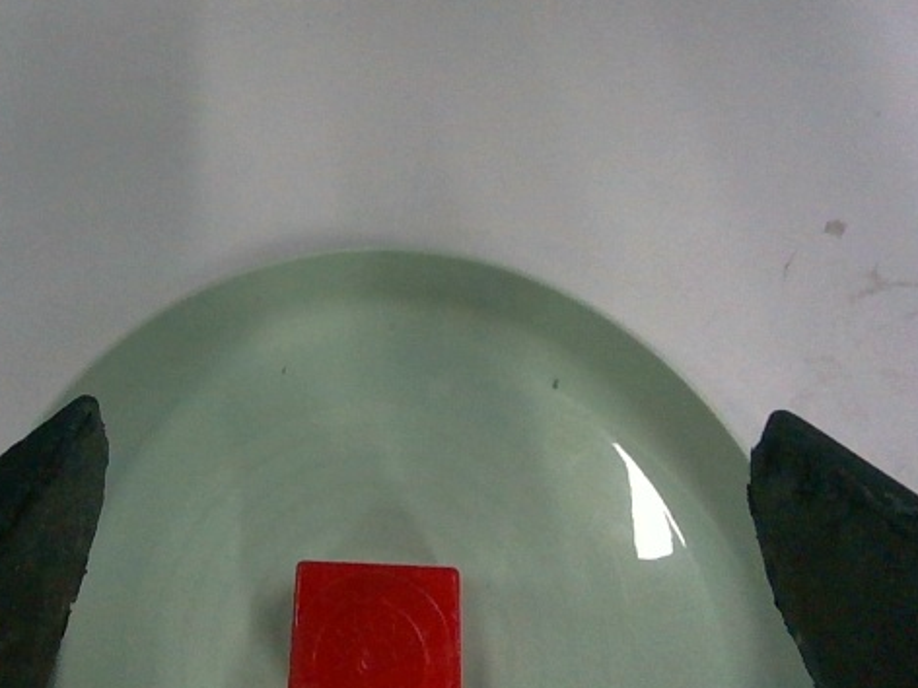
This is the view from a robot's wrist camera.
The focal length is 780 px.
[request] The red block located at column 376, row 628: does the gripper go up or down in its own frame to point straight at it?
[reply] Go down.
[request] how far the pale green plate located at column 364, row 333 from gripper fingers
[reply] Close to 10.4cm.
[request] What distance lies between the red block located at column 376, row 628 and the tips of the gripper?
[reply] Looks like 7.2cm.
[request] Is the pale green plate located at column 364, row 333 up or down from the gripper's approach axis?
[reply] The gripper should go down.
